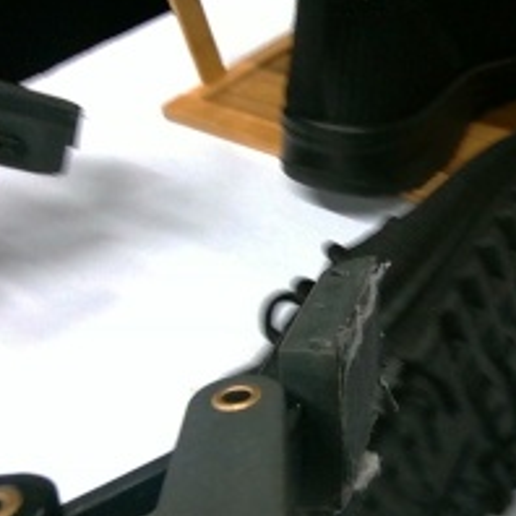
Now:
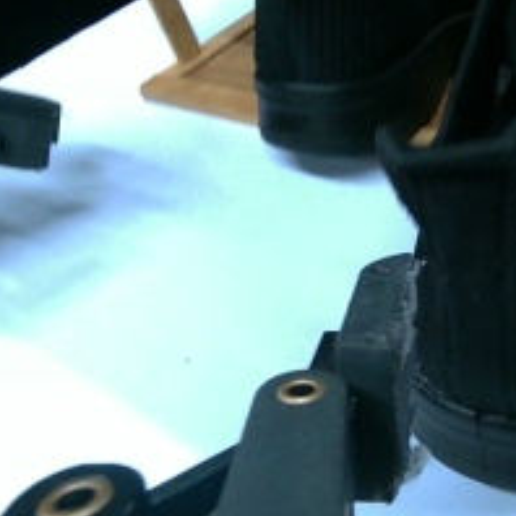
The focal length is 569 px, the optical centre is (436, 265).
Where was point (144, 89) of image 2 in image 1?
[166, 109]
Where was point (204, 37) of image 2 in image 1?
[229, 61]
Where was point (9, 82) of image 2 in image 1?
[30, 84]
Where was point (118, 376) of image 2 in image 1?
[123, 403]
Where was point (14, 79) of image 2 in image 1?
[36, 87]
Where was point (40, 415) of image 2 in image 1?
[41, 438]
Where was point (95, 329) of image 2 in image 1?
[102, 352]
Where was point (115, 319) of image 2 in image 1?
[124, 343]
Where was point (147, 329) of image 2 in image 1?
[155, 356]
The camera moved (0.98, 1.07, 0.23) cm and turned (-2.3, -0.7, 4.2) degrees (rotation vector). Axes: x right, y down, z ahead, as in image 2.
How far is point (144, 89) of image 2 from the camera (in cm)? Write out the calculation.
Match in image 1: (166, 109)
Lens distortion: small
With the camera's turn undone = (166, 109) rotated by (2.3, 0.7, -4.2) degrees = (160, 105)
Disparity in x = 160 - 144 = 16 px
Pixels from centre = 160 - 436 = -276 px
Depth = (focal length × move right - pixels from centre × move ahead) / disparity = (569 × 0.98 - (-276) × 0.23) / 16 = (557.62 - (-63.48)) / 16 = 621.1 / 16 = 38.8 cm
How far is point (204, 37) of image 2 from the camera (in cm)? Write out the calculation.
Match in image 1: (229, 61)
Lens distortion: small
With the camera's turn undone = (229, 61) rotated by (2.3, 0.7, -4.2) degrees = (218, 52)
Disparity in y = 52 - 37 = 15 px
Pixels from centre = 52 - 265 = -213 px
Depth = (focal length × move down - pixels from centre × move ahead) / disparity = (569 × 1.07 - (-213) × 0.23) / 15 = (608.83 - (-48.99)) / 15 = 657.82 / 15 = 43.9 cm
